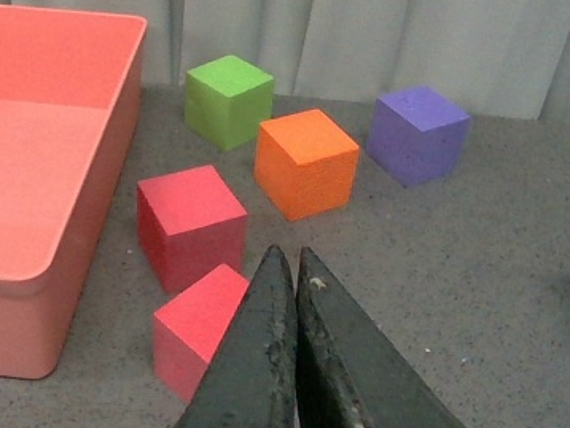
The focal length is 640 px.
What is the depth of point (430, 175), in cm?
57.1
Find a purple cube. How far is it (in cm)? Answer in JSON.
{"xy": [419, 129], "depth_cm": 53.0}
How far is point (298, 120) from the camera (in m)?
0.529
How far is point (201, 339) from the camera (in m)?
0.343
